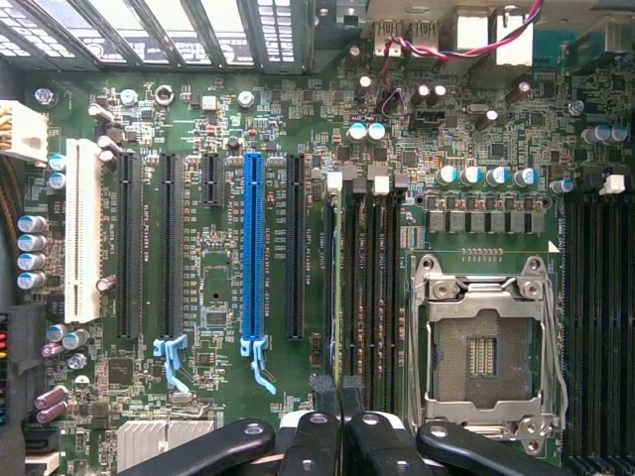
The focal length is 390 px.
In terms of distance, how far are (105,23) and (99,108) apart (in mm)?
43

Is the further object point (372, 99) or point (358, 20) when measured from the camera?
point (372, 99)

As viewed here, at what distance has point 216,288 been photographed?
7.82 inches

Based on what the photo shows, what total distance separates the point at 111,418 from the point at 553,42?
294 millimetres

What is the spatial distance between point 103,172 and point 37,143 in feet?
0.105

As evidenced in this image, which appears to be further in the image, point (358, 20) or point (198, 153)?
point (198, 153)

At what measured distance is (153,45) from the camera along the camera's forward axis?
0.177 m

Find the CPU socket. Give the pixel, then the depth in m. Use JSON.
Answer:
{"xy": [483, 347], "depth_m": 0.200}

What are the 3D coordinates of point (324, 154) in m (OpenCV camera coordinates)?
(0.004, -0.045, 0.201)

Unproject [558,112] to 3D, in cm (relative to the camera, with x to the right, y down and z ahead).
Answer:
(12.8, -6.9, 20.5)

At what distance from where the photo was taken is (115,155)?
0.192 metres

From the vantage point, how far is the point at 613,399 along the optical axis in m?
0.202

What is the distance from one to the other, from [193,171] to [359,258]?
0.312 ft

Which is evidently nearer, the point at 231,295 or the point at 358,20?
the point at 358,20

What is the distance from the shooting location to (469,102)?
7.99 inches

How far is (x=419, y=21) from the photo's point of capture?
0.184 meters

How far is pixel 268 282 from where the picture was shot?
19.9cm

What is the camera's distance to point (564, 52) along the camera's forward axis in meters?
0.200
